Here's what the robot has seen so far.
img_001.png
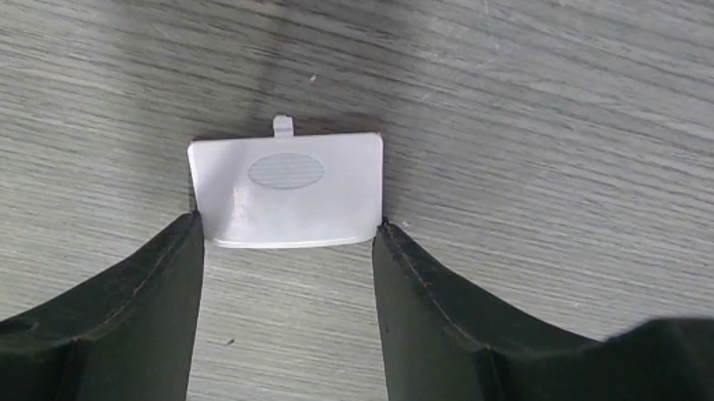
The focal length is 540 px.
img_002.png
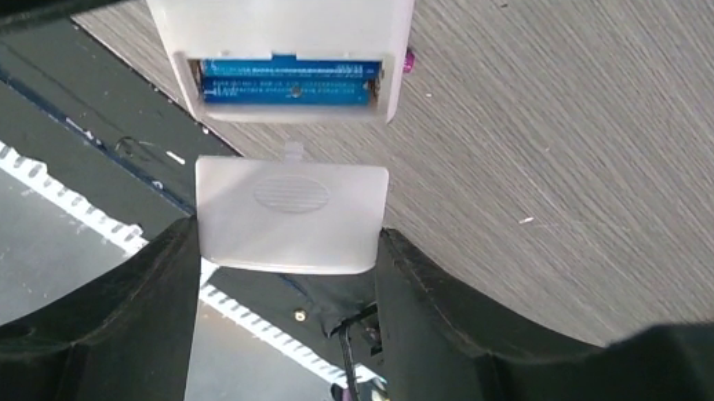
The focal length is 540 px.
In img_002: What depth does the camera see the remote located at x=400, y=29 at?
The depth is 4.2 inches.
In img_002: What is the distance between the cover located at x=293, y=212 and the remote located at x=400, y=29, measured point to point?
About 2.3 inches, straight-line.
